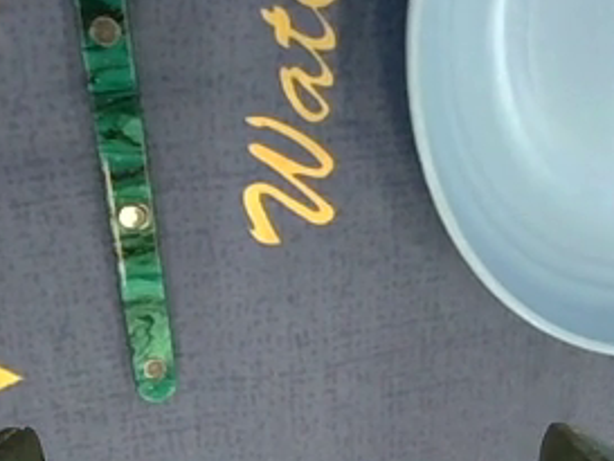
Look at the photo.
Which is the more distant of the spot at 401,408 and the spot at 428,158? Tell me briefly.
The spot at 401,408 is further.
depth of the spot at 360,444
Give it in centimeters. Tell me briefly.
27.9 centimetres from the camera.
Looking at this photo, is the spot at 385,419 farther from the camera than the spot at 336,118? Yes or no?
yes
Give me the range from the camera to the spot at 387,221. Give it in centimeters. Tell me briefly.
That's 25.4 centimetres.
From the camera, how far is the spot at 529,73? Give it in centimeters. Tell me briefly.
24.7 centimetres or so.
